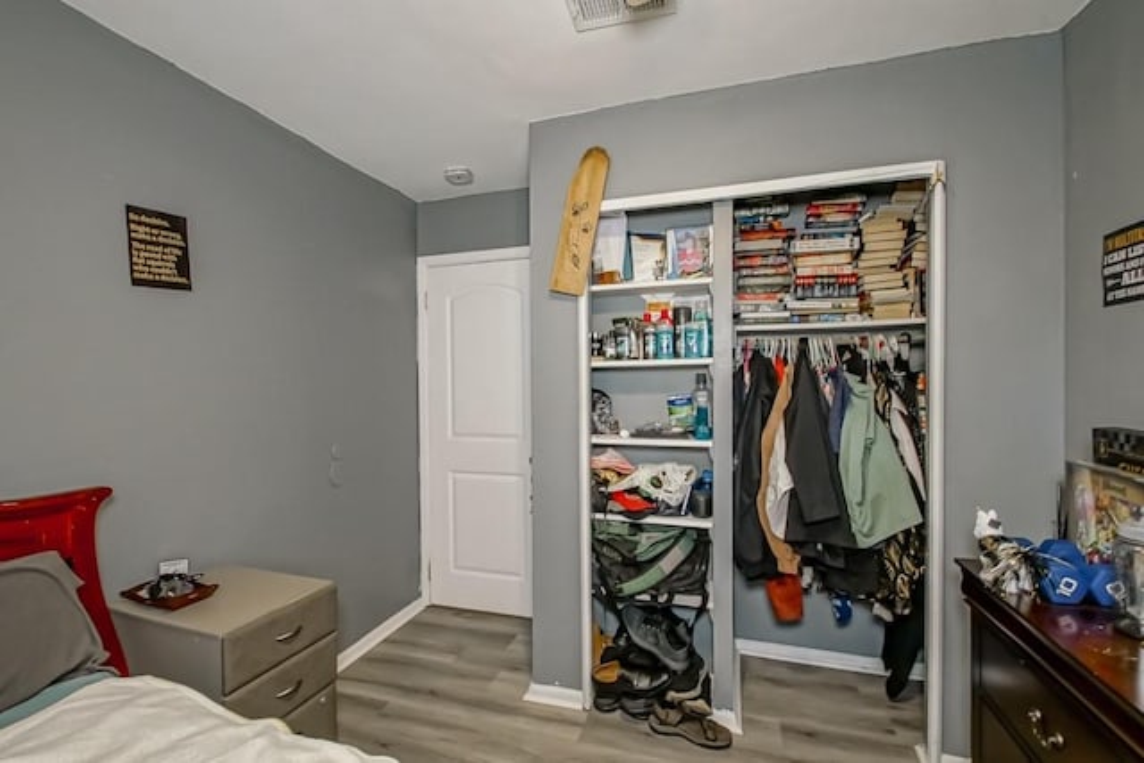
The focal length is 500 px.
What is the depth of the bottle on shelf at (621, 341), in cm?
229.5
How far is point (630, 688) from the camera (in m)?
2.162
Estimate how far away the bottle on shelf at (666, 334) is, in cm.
221.7
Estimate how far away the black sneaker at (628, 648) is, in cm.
222.1
